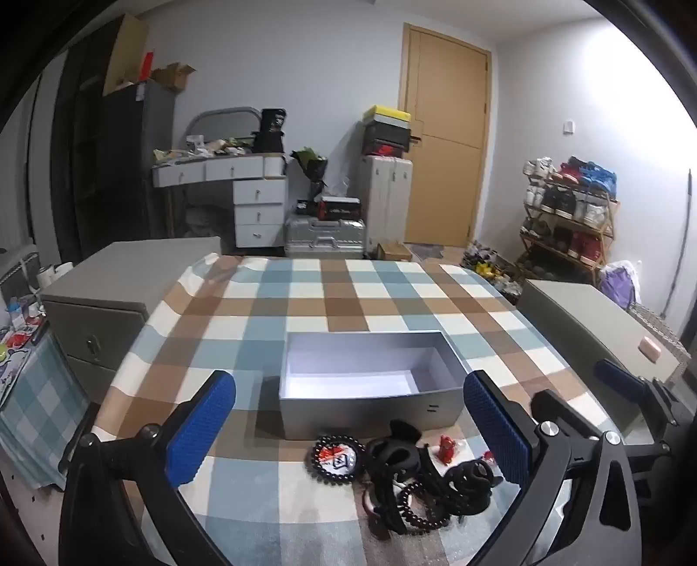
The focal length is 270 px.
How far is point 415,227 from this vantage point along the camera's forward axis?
234.4 centimetres

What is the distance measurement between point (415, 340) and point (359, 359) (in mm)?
71

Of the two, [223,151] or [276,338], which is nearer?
[276,338]

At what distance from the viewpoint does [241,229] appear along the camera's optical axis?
5.449 feet

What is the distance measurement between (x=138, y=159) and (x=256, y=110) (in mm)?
952

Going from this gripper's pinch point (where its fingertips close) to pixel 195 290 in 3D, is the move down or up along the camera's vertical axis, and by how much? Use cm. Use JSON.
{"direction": "up", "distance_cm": 4.9}

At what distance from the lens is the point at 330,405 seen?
0.695 ft

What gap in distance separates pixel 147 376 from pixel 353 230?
1.386 metres

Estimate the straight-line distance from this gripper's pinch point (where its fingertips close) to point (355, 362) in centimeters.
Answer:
18.9

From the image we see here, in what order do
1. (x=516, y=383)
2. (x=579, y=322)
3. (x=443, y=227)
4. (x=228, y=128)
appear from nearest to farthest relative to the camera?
1. (x=516, y=383)
2. (x=579, y=322)
3. (x=228, y=128)
4. (x=443, y=227)

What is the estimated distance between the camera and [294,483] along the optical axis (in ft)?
0.626

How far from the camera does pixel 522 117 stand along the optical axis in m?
1.529

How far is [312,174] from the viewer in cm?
179.9

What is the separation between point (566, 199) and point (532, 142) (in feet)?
2.770

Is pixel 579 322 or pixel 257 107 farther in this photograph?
pixel 257 107

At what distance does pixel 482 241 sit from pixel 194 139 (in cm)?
262.1

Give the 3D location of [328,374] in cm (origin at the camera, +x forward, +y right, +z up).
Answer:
(31.6, -2.5, -9.3)

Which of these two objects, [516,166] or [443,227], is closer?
[516,166]

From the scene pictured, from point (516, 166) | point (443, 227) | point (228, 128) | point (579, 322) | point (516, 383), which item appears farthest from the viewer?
point (443, 227)

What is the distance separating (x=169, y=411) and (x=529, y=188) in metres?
1.954

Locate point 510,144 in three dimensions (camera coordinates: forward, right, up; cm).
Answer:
(177.0, 142.3, 135.3)

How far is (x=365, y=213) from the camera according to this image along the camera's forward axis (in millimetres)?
1732

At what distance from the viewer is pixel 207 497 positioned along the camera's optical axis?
15.8cm

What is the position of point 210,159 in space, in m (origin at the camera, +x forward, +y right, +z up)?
(1.385, -0.891, 0.888)

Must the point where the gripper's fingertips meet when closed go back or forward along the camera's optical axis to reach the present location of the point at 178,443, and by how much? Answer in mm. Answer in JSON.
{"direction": "back", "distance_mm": 72}

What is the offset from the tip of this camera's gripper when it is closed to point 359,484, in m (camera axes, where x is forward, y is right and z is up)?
(0.064, 0.009, -0.130)

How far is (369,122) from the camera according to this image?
5.272ft
